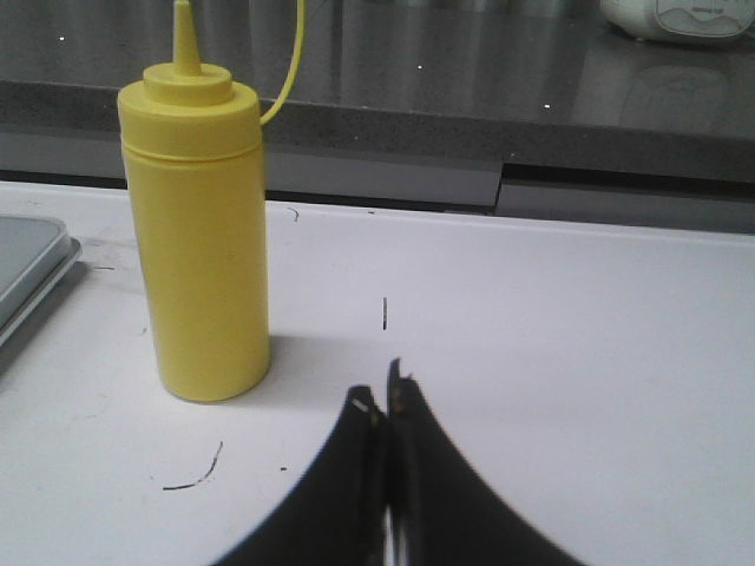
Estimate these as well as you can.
I want to know the distance between the gripper fingertips and the bottle. In millimetres, please. No need to be exact.
178 millimetres

